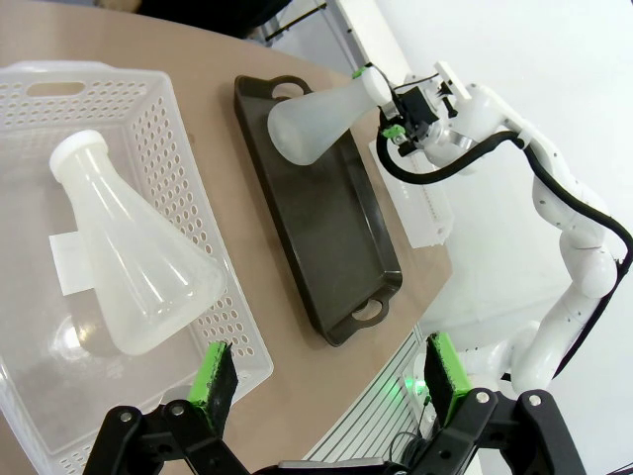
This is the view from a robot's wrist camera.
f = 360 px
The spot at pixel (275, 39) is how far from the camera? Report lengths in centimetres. 201.9
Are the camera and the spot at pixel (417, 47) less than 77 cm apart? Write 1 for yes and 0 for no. 0
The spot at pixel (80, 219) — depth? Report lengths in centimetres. 22.8
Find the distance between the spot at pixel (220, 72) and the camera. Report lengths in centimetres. 45.3
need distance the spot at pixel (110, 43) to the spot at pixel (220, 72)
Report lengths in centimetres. 17.1
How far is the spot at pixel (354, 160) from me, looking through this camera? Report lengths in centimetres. 65.8
